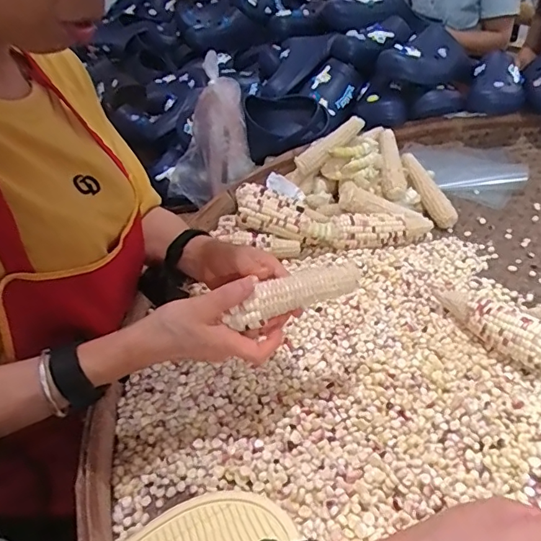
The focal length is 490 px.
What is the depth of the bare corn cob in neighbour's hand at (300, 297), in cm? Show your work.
Edges: (222, 321), (358, 268)
Real size ≈ 13.6 cm
Apparent size = √((358 - 222)² + (321 - 268)²) = 146 px
Depth = focal length · real size / apparent size = 490 · 13.6 / 146 = 45.6 cm
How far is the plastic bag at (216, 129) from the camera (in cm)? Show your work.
Edges: (214, 50), (171, 198)
Real size ≈ 28.1 cm
Apparent size = √((214 - 171)² + (198 - 50)²) = 154 px
Depth = focal length · real size / apparent size = 490 · 28.1 / 154 = 89.4 cm
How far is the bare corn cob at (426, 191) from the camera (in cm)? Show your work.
Edges: (403, 153), (452, 228)
Real size ≈ 15.6 cm
Apparent size = √((452 - 403)² + (228 - 153)²) = 90 px
Depth = focal length · real size / apparent size = 490 · 15.6 / 90 = 84.9 cm
